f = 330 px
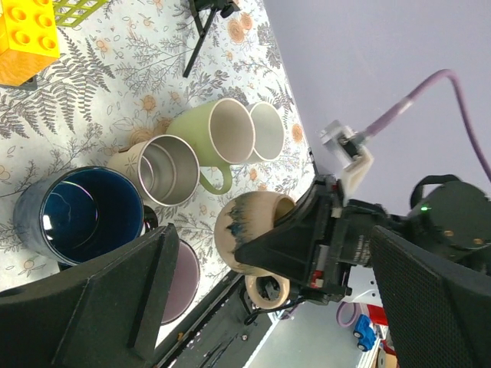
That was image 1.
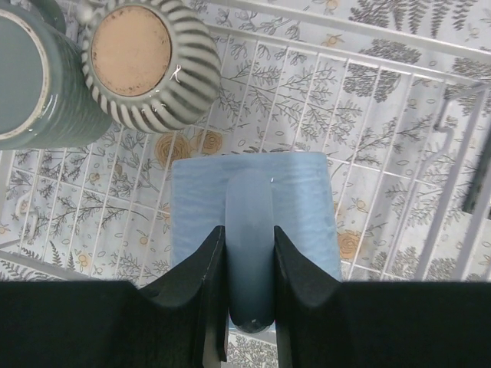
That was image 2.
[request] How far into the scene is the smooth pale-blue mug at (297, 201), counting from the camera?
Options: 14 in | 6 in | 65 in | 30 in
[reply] 6 in
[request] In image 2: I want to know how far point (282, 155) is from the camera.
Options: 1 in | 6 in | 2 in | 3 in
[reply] 6 in
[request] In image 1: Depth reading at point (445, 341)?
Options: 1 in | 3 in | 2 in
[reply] 3 in
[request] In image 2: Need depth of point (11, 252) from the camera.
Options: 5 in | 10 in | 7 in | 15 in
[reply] 15 in
